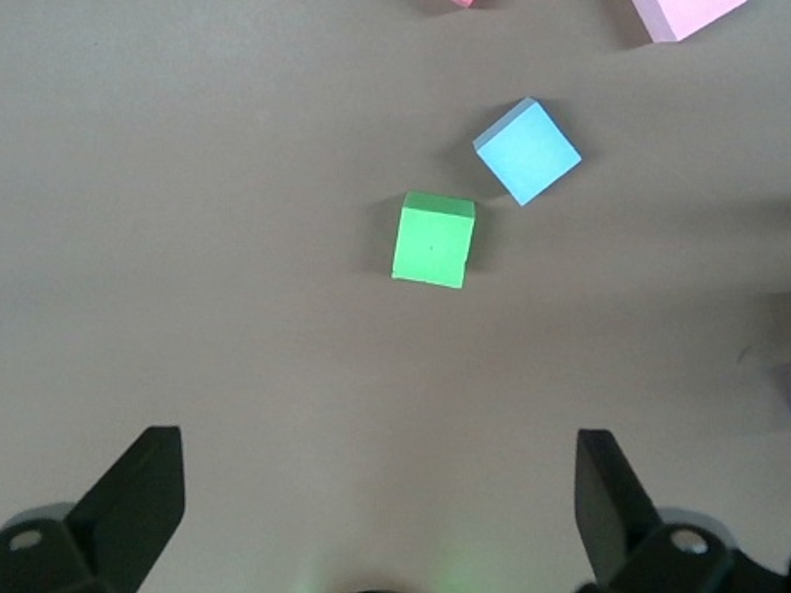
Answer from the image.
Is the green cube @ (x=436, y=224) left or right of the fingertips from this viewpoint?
right
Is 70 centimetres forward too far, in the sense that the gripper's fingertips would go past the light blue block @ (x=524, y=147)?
Yes
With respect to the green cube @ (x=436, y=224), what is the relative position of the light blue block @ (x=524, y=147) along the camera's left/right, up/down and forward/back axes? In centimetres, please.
right by 6.9, up by 6.1, back by 1.6
